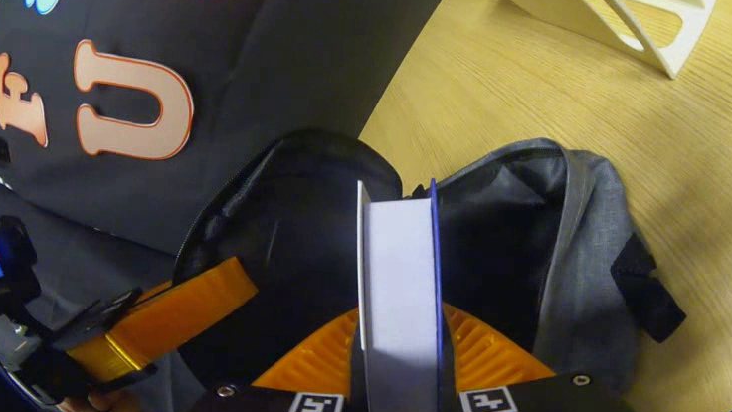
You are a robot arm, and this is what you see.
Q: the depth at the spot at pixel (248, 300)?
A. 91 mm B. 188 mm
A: B. 188 mm
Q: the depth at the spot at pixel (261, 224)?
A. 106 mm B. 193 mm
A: B. 193 mm
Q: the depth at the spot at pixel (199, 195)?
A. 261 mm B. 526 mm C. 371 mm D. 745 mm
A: D. 745 mm
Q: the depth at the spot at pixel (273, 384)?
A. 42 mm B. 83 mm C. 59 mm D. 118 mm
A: B. 83 mm
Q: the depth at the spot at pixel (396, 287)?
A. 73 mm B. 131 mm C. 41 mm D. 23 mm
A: B. 131 mm
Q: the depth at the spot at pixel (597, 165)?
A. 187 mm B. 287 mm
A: A. 187 mm
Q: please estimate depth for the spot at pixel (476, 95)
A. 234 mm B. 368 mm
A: B. 368 mm
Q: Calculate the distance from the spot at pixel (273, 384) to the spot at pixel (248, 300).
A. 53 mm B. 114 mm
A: B. 114 mm
